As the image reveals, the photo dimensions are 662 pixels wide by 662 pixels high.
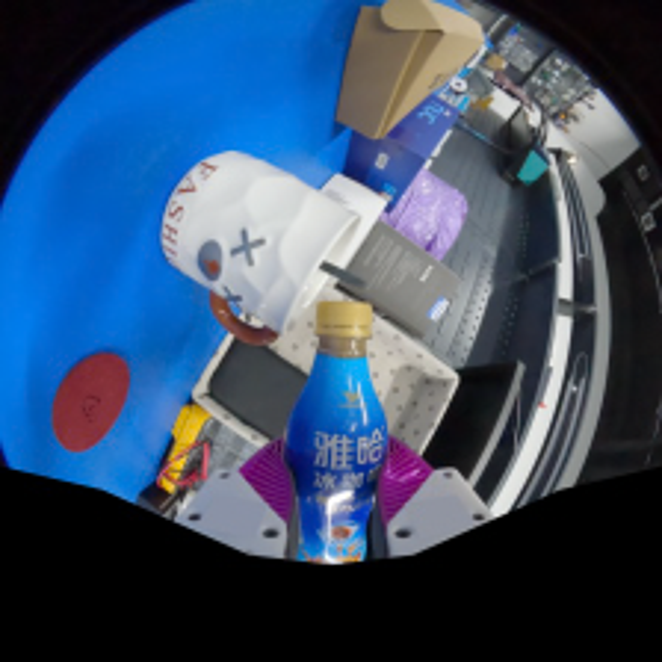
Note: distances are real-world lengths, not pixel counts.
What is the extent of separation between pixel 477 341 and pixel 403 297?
21.59 inches

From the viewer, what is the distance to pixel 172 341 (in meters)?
0.246

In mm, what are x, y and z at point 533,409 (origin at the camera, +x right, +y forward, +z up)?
(639, 599, -254)

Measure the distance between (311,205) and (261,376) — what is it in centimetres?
35.4

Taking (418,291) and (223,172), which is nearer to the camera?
(223,172)

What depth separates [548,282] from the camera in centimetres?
80.9

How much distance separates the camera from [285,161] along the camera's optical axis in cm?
23.7

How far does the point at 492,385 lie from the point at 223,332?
23.57 inches

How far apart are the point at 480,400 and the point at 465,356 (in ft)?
1.207

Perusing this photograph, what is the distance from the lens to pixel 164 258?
158 mm

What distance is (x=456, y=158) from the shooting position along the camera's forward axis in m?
1.132

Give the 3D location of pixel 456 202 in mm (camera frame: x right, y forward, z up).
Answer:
(344, 593, 353)

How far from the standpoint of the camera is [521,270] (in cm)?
104.2

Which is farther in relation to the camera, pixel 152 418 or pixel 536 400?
pixel 536 400

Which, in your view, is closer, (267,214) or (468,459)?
(267,214)

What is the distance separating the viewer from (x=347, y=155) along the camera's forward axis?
1.354 feet

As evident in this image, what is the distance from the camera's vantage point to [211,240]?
130 mm

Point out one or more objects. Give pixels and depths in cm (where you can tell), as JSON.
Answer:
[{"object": "brown cardboard box", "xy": [394, 60]}, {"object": "grey tray", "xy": [400, 288], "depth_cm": 55.4}, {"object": "bright blue worktop", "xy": [104, 223]}, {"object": "purple packet", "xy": [432, 211], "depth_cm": 57.2}, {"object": "white box", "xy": [421, 359], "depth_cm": 50.0}, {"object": "white cup-like container", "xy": [229, 223], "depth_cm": 12.6}]
